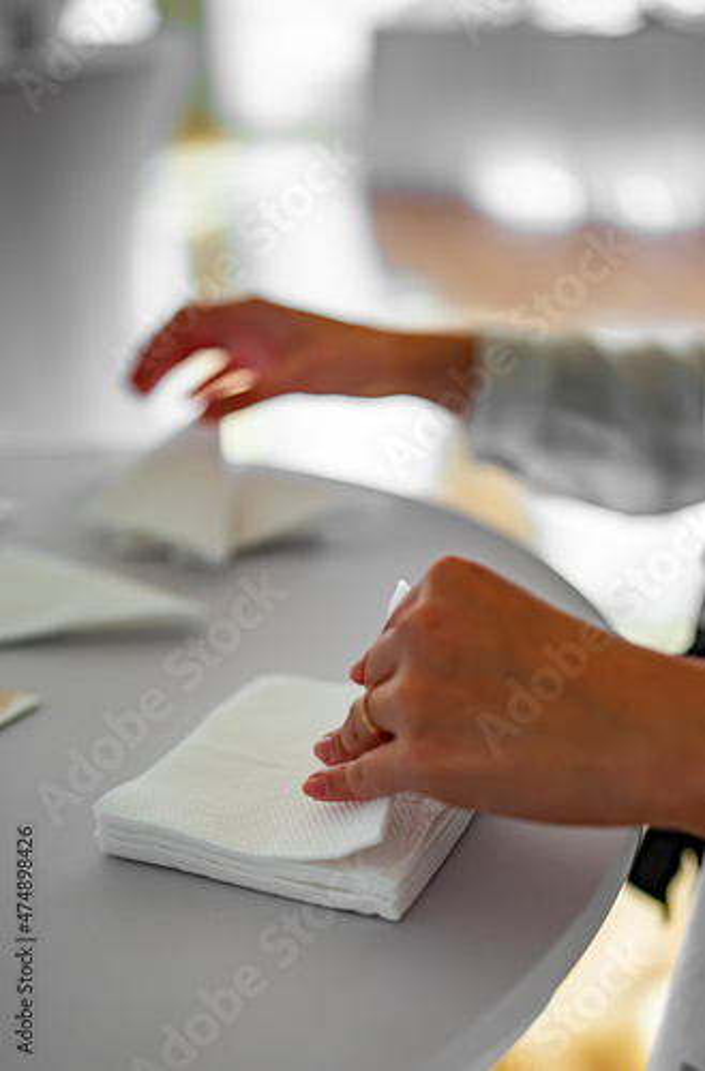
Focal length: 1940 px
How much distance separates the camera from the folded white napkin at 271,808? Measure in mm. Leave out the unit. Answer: 943
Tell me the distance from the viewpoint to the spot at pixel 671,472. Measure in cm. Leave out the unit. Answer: 135.7
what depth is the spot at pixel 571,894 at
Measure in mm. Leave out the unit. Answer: 922
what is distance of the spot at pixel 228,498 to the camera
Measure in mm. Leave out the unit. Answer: 1228
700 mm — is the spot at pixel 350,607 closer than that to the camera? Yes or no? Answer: no
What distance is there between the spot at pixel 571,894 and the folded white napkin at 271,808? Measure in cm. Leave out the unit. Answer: 15.0
